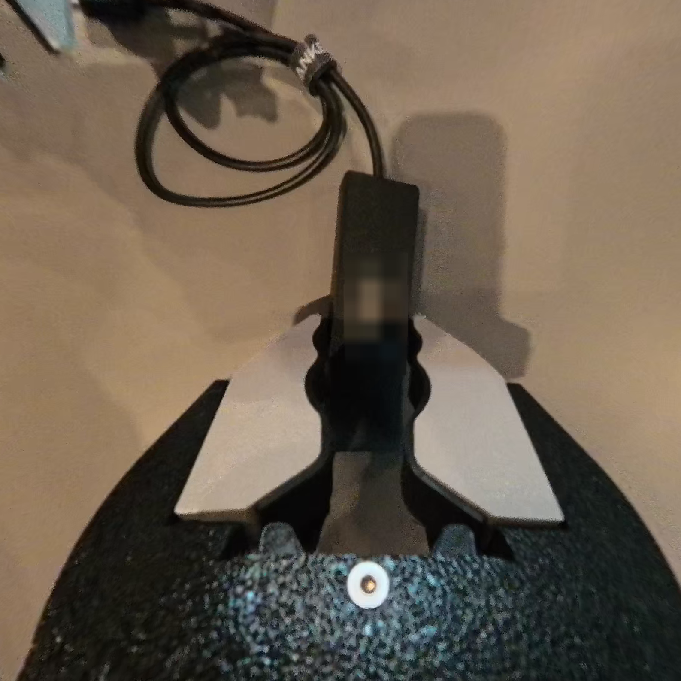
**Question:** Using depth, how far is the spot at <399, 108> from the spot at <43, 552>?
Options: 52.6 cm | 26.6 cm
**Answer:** 26.6 cm

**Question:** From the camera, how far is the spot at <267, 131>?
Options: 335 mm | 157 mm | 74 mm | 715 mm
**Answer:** 157 mm

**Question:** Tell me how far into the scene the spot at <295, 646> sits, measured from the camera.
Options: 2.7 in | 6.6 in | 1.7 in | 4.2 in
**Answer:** 1.7 in

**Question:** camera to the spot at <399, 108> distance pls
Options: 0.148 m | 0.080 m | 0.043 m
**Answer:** 0.148 m

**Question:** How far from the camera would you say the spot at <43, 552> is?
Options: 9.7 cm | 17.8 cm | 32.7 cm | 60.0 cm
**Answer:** 17.8 cm

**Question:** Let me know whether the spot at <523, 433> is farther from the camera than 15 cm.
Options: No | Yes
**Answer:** No

